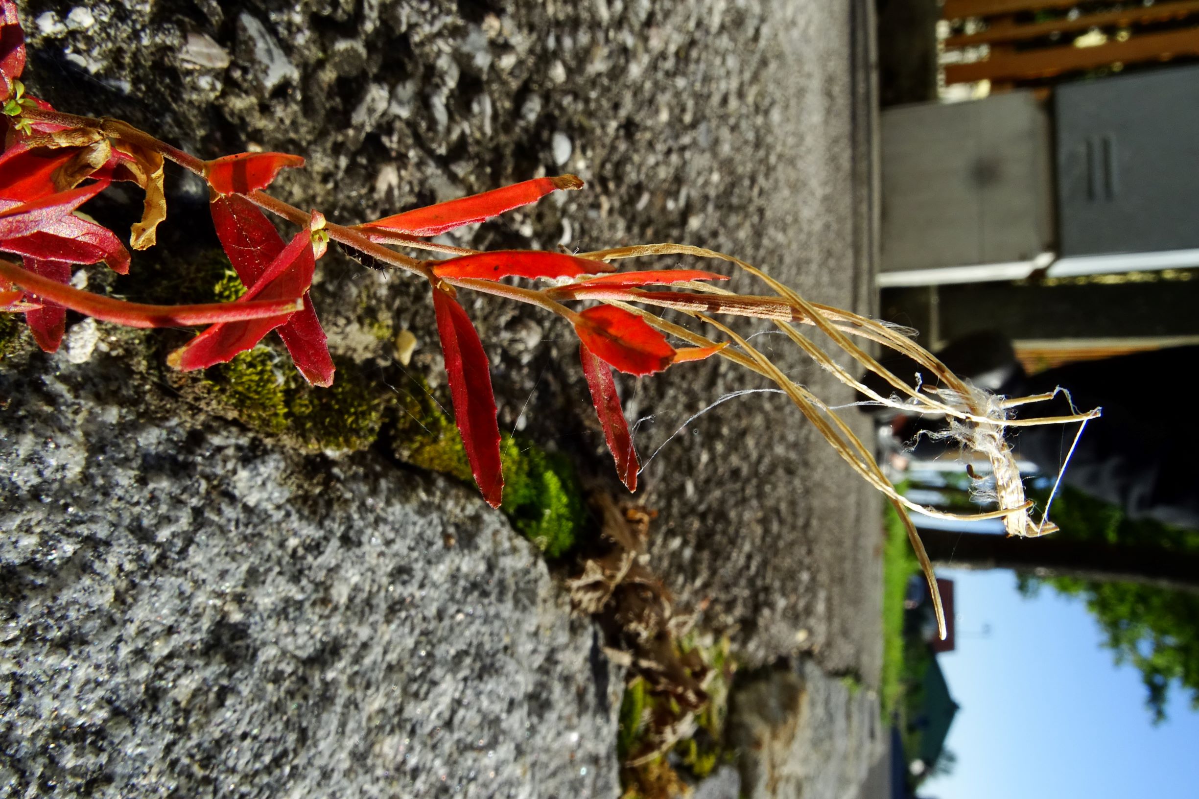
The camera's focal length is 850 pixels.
> Camera-to-point (1182, 182) range (meters)? Tell me briefly.
3.21 meters or so.
> Between point (656, 206) and point (1093, 245), what's closest to the camera? Answer in a sentence.
Point (656, 206) is in front.
> I want to know how far the grey metal panel at (965, 182) is from the camera. [meters] Tell me briefly.
3.64 meters from the camera.
> Tell me the distance from the camera to point (1064, 202). [meters] Tell me briefly.
About 3.42 meters from the camera.
> I want to know how far the grey metal panel at (965, 182) is from point (656, 206). [meters] Tell me briefly.
Estimated: 2.42 meters.
